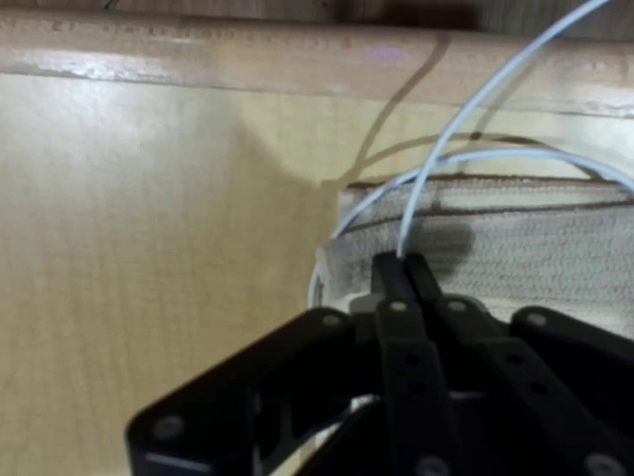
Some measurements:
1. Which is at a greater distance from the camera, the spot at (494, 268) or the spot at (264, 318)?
The spot at (264, 318) is more distant.
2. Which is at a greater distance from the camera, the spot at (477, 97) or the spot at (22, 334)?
The spot at (22, 334) is more distant.
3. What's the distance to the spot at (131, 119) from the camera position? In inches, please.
Depth: 7.6 inches.
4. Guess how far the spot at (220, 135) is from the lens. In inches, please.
Around 7.5 inches.
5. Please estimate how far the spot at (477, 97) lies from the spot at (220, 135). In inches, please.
Somewhere around 3.8 inches.
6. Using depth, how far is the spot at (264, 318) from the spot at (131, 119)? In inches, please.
Somewhere around 3.9 inches.
